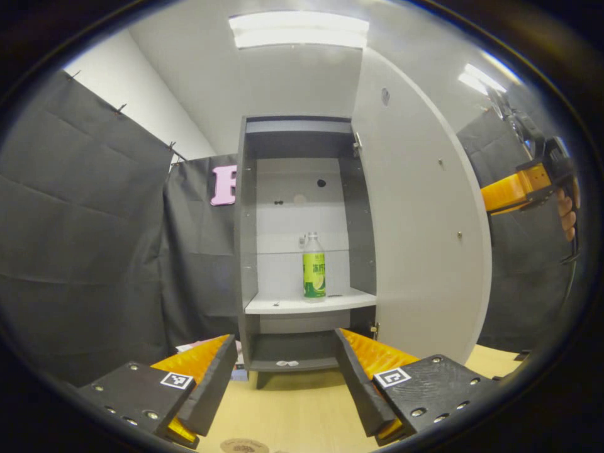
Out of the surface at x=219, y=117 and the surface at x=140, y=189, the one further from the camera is the surface at x=219, y=117.
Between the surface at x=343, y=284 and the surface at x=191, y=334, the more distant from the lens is the surface at x=191, y=334.
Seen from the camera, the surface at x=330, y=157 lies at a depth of 73 centimetres.
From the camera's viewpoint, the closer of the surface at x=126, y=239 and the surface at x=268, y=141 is the surface at x=268, y=141.
